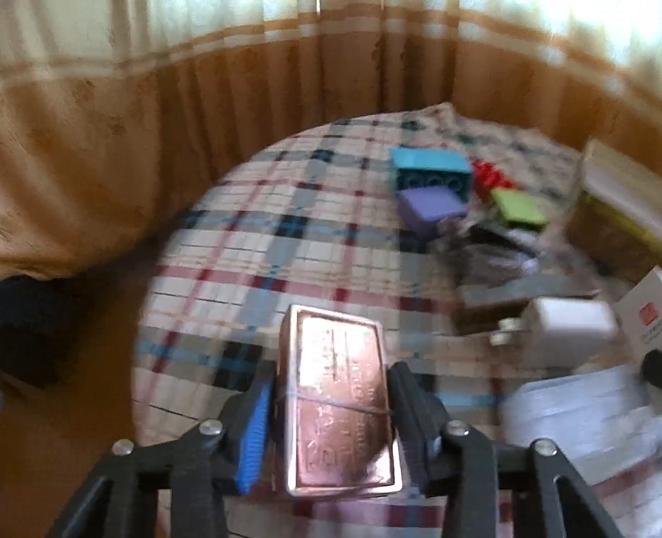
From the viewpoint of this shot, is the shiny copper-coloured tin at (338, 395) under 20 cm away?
yes
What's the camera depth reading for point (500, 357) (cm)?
13.5 cm
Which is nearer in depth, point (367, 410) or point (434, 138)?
point (367, 410)
